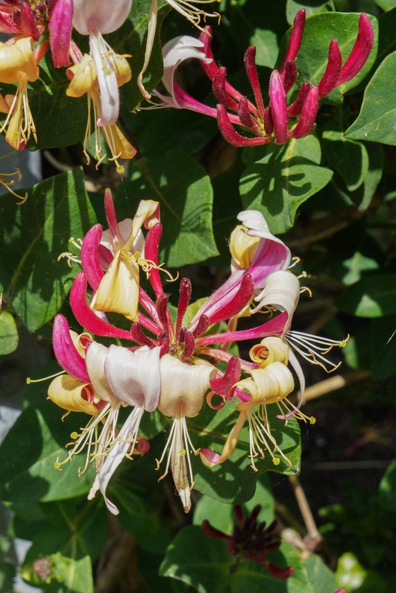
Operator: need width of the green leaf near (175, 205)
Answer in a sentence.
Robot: It measures about 1.2 inches.
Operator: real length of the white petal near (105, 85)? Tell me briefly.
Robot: Somewhere around 0.8 inches.
